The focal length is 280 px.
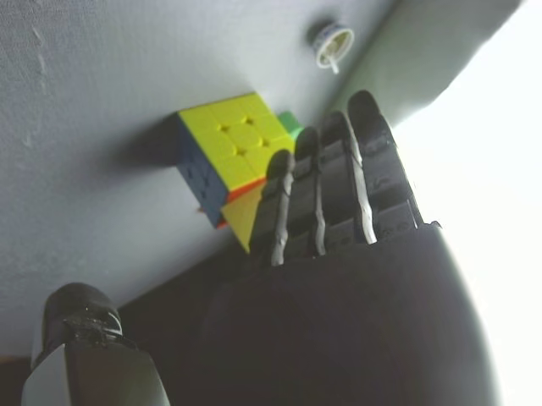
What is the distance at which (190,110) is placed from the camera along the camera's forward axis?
255mm

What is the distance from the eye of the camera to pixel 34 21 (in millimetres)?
137

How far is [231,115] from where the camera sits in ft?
0.878

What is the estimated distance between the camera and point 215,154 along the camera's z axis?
24.4 cm
